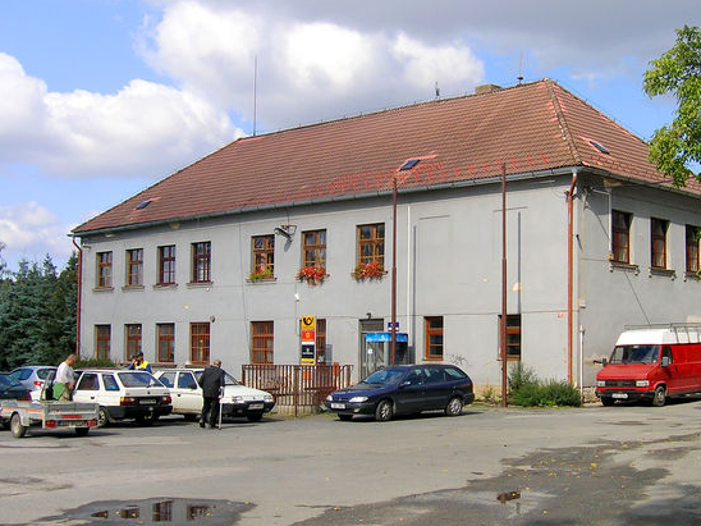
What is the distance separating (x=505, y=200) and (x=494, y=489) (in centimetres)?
1972

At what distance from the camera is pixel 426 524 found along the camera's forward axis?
965 cm

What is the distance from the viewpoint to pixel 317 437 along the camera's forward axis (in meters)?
20.0

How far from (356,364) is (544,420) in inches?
484

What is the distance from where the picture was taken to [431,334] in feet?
109

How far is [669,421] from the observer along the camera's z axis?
2201 centimetres

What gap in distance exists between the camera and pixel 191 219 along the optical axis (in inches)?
1610

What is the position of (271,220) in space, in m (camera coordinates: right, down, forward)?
(-3.13, -1.68, 38.13)

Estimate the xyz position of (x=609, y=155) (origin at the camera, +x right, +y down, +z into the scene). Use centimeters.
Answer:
(882, -365, 3231)

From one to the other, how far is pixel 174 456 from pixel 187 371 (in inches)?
394

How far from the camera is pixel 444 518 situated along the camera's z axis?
9937 mm

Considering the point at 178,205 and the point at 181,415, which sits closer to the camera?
the point at 181,415

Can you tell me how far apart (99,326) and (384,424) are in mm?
25447

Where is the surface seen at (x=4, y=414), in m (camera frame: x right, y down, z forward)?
(-7.51, 3.28, 20.77)

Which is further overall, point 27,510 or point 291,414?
point 291,414

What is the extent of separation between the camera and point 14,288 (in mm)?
55653

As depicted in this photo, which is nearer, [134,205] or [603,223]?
[603,223]

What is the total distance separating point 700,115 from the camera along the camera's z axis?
19.8 metres

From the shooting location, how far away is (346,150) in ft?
130

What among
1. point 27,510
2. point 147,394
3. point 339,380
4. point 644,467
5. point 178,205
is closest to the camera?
point 27,510

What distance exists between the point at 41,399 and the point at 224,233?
20.0 m

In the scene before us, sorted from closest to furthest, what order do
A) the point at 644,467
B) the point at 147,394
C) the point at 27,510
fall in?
1. the point at 27,510
2. the point at 644,467
3. the point at 147,394

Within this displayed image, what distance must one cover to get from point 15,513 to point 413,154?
89.1 feet
